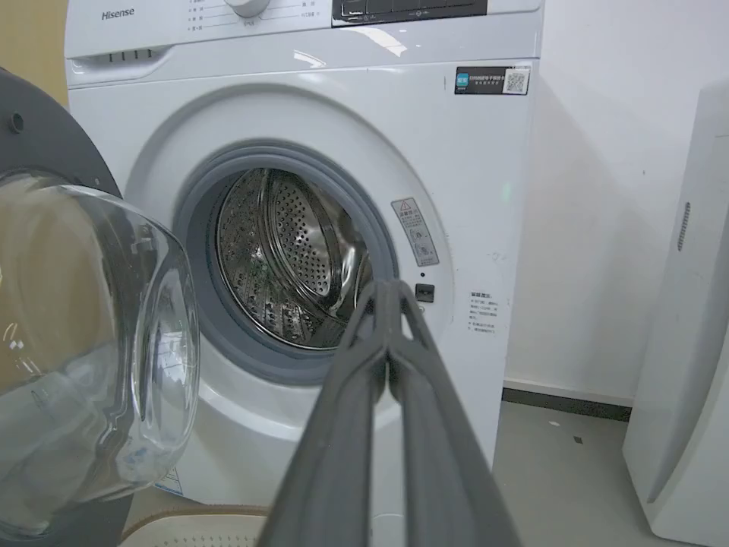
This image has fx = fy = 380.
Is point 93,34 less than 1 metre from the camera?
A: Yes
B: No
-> A: Yes
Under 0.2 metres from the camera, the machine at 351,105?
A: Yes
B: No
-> B: No
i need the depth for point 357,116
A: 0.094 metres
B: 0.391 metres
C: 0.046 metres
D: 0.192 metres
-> B: 0.391 metres
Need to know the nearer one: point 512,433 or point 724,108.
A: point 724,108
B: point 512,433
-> A: point 724,108
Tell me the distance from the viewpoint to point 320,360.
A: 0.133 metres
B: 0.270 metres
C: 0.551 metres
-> C: 0.551 metres
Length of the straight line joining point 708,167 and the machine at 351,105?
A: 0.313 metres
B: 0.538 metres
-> B: 0.538 metres
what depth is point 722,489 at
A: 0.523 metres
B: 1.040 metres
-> A: 0.523 metres
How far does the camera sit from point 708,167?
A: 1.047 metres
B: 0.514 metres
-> B: 0.514 metres
